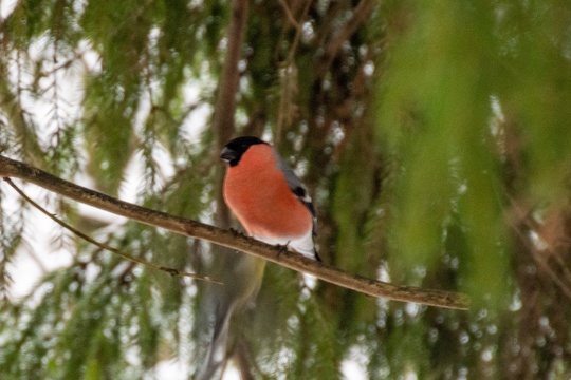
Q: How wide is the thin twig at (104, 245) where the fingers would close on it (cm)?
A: That'd be about 0.3 cm.
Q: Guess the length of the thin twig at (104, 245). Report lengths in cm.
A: 19.0 cm end to end.
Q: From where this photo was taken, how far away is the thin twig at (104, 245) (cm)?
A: The thin twig at (104, 245) sits about 94.2 cm away.
